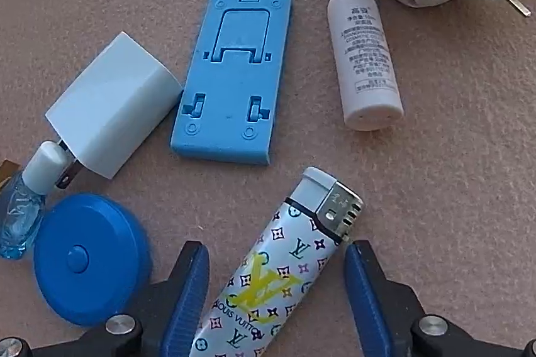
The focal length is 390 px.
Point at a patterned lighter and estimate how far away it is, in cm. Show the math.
Location: (313, 220)
Edges: (242, 263), (299, 302)
Apparent size = sqrt((299 - 242)^2 + (302 - 263)^2) = 69 px
Physical size: about 2.2 cm
Depth = focal length * physical size / apparent size = 390 * 2.2 / 69 = 12.4 cm
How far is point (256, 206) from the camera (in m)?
0.134
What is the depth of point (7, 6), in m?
0.193
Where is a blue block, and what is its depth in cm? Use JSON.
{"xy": [226, 110], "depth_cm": 13.8}
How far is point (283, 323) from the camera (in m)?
0.120
